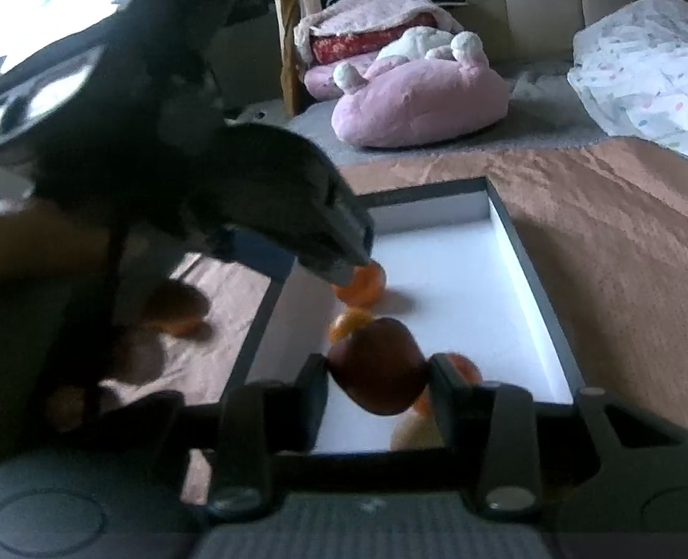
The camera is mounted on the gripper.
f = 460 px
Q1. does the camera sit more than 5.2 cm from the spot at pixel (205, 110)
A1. Yes.

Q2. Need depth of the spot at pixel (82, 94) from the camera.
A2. ~9.5 cm.

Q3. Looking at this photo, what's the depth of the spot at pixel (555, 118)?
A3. ~73.7 cm.

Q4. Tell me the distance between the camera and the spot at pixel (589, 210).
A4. ~40.1 cm.

